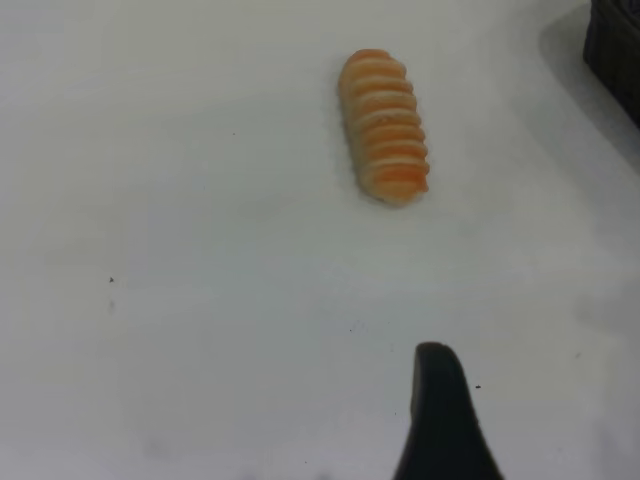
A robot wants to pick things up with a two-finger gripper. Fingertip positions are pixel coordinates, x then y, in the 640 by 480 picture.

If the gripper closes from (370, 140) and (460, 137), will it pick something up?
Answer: No

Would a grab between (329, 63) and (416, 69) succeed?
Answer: No

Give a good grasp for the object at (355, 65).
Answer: [[336, 135], [426, 126]]

